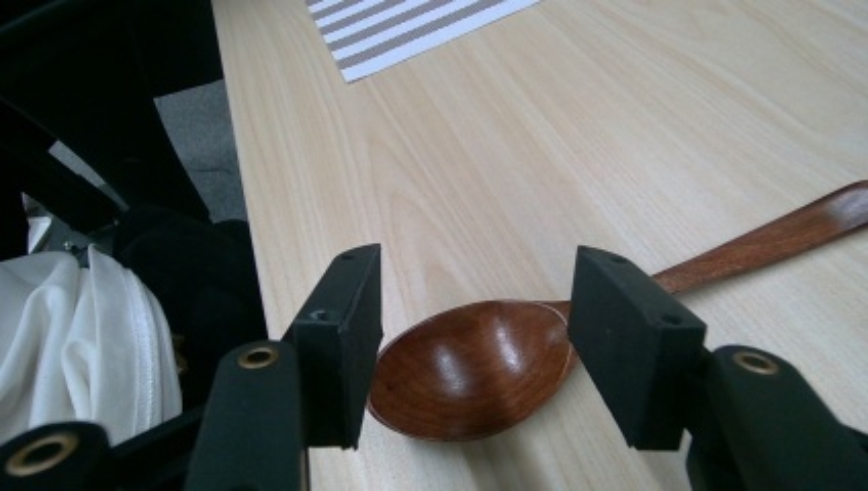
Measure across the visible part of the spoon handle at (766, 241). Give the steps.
Real span ≈ 1.2 cm
Edge pixels: (760, 228), (774, 260)
Apparent span = sqrt((774 - 760)^2 + (260 - 228)^2) = 35 px
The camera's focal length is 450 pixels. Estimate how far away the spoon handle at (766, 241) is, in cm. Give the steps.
Distance = focal length * real span / apparent span = 450 * 1.2 / 35 = 15.4 cm
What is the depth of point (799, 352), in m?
0.133
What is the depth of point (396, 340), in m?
0.143
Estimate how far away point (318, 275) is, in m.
0.184
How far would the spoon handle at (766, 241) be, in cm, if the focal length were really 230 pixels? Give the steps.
Distance = focal length * real span / apparent span = 230 * 1.2 / 35 = 7.9 cm
